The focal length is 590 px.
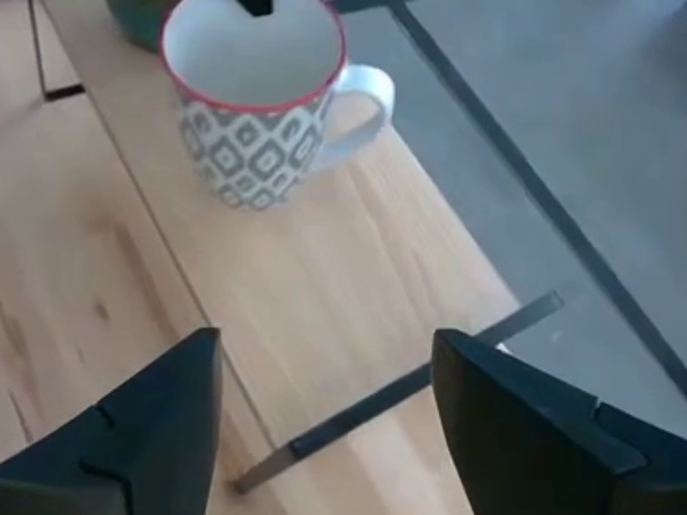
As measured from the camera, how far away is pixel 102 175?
1.679 feet

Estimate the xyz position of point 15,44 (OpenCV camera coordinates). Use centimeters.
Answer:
(-31.5, -20.5, 53.8)

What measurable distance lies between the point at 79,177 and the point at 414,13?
184.4 cm

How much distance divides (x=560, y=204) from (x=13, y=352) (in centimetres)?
176.1

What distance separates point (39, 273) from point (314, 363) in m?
0.257

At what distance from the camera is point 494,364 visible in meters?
0.092

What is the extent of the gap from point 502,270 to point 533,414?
1.695 meters

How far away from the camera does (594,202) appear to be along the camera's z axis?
1960 millimetres

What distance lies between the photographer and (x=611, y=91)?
2.248 meters

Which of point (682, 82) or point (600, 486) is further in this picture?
point (682, 82)

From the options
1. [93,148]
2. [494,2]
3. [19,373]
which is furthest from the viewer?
[494,2]

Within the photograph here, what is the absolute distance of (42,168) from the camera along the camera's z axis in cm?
49.5

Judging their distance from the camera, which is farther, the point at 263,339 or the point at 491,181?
the point at 491,181

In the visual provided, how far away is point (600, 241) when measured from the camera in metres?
1.890

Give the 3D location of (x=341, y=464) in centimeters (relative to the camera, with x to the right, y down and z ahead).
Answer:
(-0.2, 16.5, 47.3)

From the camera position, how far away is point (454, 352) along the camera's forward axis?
3.91 inches

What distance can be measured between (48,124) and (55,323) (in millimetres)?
191

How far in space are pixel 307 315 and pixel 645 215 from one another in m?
1.937

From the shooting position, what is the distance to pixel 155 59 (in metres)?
0.405

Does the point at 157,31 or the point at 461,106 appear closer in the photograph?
the point at 157,31

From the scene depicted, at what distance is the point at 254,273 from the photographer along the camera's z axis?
0.361 metres

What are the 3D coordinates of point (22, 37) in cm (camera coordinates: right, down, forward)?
(-31.1, -21.4, 54.4)

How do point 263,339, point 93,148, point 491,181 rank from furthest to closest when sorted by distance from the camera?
point 491,181 → point 93,148 → point 263,339
